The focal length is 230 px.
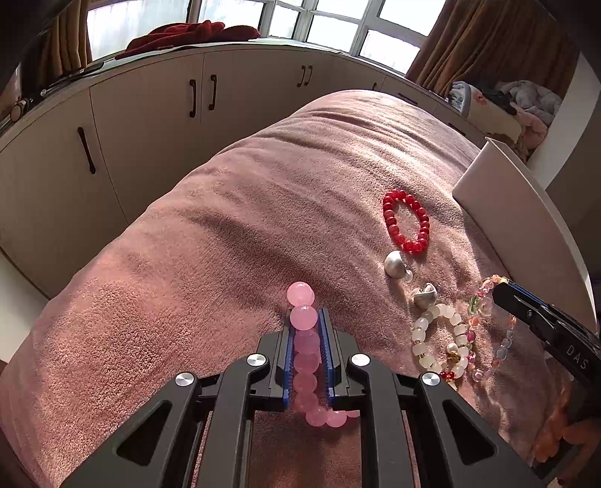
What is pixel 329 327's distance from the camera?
103mm

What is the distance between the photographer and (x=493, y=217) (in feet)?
0.702

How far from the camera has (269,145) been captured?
0.770 ft

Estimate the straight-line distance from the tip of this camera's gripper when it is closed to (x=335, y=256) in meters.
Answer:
0.055

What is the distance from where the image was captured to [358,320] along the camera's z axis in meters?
0.143

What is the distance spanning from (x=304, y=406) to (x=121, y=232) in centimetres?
73.3

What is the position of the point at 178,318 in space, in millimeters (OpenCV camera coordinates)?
(-73, 35, 119)

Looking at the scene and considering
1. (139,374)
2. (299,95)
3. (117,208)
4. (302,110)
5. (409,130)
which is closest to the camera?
(139,374)

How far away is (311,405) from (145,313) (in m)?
0.111

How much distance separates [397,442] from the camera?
42mm

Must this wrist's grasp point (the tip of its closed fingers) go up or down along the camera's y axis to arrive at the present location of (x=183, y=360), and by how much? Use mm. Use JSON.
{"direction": "down", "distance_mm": 22}

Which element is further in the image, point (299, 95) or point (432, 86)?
point (432, 86)

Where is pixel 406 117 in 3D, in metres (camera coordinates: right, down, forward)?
(0.210, -0.290, 0.372)

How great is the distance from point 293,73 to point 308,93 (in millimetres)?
278

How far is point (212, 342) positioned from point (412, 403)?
0.105 metres

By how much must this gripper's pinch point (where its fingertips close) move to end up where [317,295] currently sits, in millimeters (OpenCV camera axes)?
(9, -12, 15)

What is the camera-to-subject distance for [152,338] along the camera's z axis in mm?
107

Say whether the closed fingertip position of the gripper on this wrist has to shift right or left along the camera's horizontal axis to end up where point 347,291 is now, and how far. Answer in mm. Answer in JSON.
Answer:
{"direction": "right", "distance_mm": 30}

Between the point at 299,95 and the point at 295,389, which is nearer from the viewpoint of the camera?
the point at 295,389

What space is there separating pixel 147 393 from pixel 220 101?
839 millimetres

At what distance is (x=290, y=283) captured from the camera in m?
0.147

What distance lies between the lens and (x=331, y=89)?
48.04 inches

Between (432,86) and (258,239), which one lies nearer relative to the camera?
(258,239)

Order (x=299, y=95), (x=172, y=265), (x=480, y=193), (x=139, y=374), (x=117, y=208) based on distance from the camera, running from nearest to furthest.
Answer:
(x=139, y=374)
(x=172, y=265)
(x=480, y=193)
(x=117, y=208)
(x=299, y=95)

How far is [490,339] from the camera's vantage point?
158 millimetres

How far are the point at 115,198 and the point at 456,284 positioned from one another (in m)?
0.752

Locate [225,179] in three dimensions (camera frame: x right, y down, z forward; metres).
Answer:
(-0.070, -0.072, 0.190)
